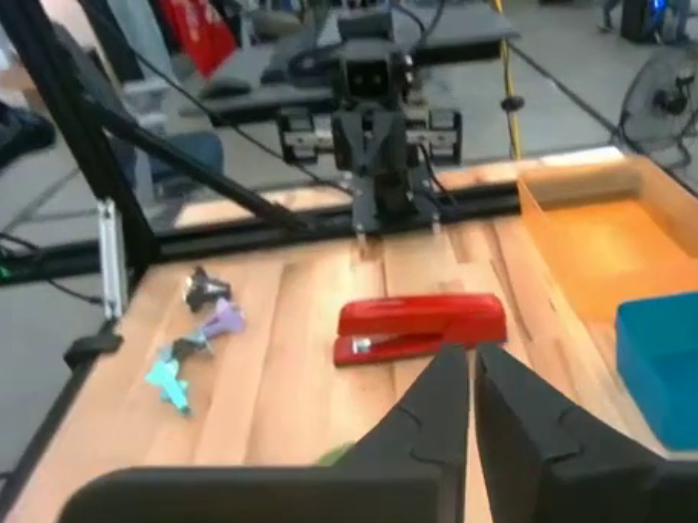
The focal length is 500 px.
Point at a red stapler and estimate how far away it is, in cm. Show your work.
Pixel: (421, 328)
Edge pixels: (339, 335), (505, 317)
Size in pixels = √((505 − 339)² + (335 − 317)²) = 167 px
Physical size ≈ 16.9 cm
Depth = focal length × physical size ÷ size in pixels = 500 × 16.9 ÷ 167 = 50.6 cm
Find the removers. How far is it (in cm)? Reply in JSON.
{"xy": [196, 340], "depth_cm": 54.8}
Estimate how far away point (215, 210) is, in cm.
80.0
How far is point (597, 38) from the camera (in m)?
4.609
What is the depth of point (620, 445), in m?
0.061
